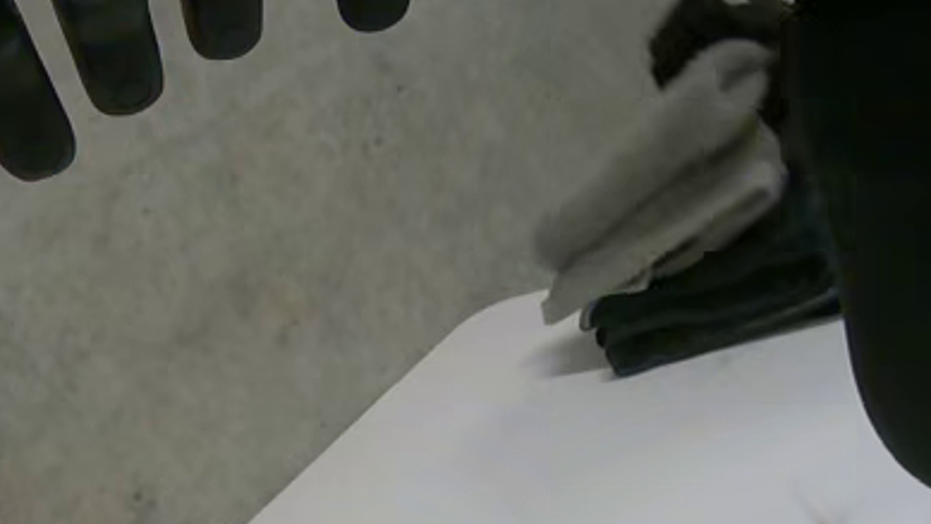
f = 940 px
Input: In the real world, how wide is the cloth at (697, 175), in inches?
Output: 3.4 inches
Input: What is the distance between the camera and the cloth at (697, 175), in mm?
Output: 569 millimetres
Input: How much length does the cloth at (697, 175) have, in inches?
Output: 8.1 inches
